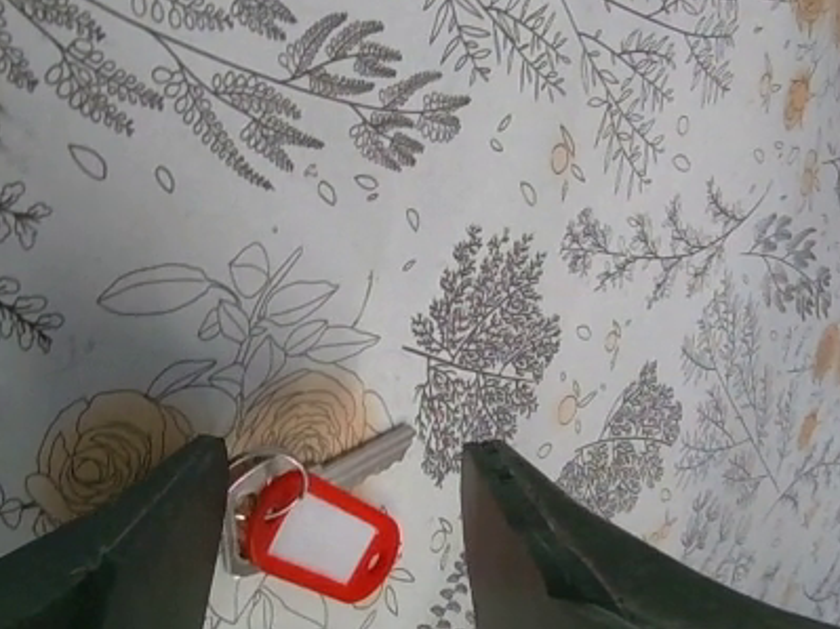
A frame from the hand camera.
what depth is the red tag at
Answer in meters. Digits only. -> 0.177
